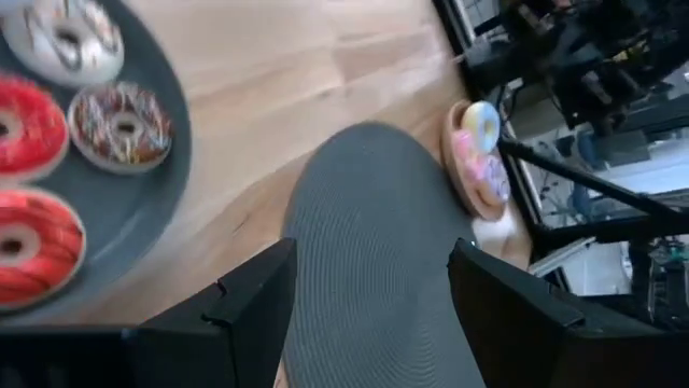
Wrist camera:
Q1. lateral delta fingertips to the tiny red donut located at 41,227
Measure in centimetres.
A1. 14.5 cm to the left.

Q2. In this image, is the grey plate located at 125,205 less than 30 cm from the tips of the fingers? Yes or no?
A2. Yes.

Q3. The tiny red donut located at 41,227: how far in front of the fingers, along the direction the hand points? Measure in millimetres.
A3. 42 mm.

